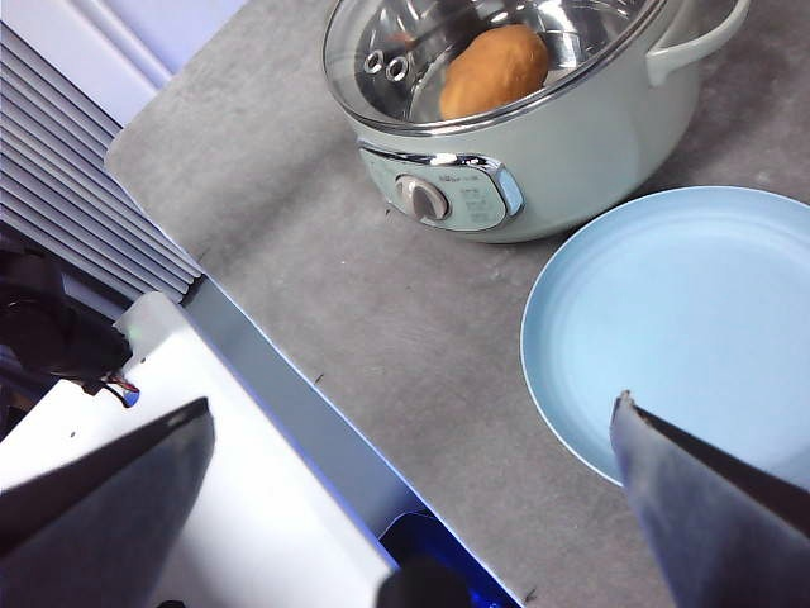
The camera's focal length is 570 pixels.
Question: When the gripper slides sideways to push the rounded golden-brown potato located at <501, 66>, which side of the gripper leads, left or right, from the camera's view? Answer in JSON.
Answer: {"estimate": "right"}

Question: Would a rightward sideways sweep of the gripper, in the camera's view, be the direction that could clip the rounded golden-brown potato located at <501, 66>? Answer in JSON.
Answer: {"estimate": "yes"}

